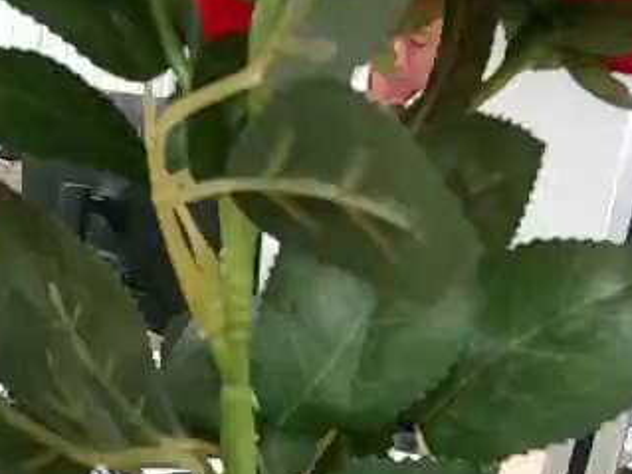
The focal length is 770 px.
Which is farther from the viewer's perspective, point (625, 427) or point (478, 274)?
point (625, 427)

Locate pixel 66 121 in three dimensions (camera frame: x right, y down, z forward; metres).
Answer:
(-0.037, -0.017, 0.115)

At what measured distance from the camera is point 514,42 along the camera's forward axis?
0.13 m

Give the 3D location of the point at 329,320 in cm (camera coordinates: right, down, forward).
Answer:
(0.2, 1.3, 11.8)

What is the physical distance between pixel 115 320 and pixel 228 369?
1.9cm

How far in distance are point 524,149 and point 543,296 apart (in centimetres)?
2.3

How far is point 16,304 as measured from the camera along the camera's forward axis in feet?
0.36

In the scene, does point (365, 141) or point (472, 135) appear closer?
point (365, 141)

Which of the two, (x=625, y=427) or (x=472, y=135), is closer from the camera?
(x=472, y=135)

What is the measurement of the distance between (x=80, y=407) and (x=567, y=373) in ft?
0.24

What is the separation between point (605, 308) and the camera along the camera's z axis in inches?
4.63

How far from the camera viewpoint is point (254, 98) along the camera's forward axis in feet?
0.34

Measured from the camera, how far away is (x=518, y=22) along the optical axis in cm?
12.9

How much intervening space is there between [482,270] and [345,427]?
0.108 feet

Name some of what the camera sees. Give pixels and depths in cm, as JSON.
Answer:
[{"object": "stems", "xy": [240, 417], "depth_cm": 11.8}]

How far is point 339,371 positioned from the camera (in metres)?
0.12

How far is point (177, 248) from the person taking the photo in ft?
0.38

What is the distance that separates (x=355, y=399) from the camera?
120 millimetres
